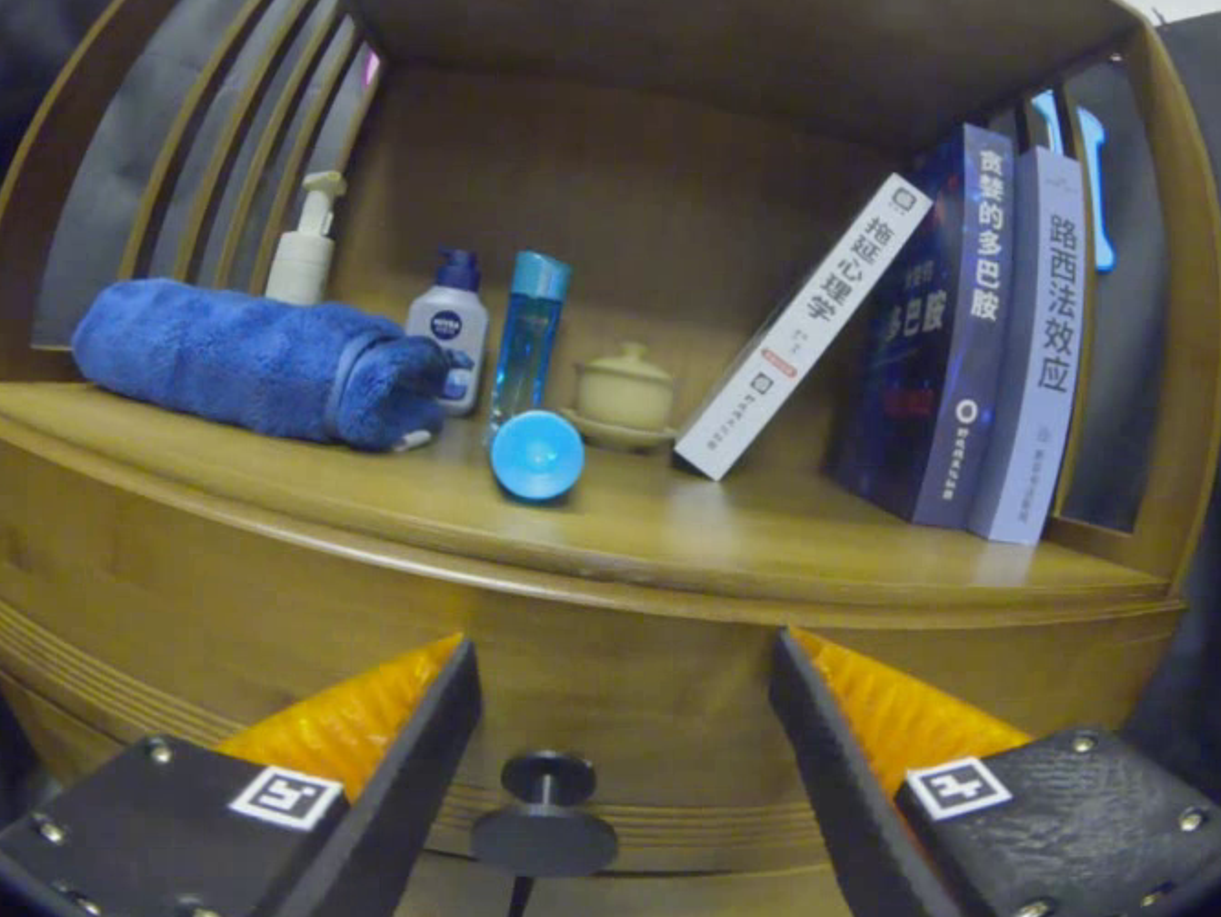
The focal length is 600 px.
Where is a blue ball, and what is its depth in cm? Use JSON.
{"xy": [538, 455], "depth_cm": 20.8}
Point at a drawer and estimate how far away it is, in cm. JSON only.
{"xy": [615, 723], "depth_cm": 14.8}
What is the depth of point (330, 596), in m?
0.141
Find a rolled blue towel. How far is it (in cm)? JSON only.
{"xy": [266, 365], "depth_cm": 20.5}
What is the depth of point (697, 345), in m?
0.511
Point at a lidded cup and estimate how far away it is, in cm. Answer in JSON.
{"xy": [626, 389], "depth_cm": 39.8}
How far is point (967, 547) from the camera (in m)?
0.239
